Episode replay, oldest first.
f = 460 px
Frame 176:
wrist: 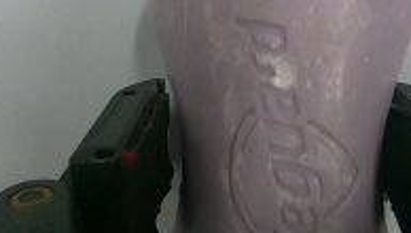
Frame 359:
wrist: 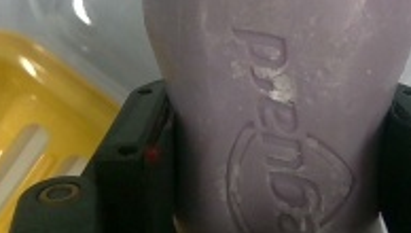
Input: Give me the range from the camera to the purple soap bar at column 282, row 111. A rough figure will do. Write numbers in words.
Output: Eight centimetres
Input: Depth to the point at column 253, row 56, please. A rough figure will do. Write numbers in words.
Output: Eight centimetres
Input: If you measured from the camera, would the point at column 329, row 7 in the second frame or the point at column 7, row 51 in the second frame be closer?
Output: The point at column 329, row 7 in the second frame
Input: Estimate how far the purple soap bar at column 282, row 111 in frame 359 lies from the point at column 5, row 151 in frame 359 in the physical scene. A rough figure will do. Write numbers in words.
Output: Twelve centimetres
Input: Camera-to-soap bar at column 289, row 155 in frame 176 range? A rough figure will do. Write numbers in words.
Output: Eight centimetres
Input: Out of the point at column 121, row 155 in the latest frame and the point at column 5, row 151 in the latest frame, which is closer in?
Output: The point at column 121, row 155 in the latest frame
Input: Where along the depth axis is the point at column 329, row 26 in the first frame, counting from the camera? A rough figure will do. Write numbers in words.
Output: Eight centimetres
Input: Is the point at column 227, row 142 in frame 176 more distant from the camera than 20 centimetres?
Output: No
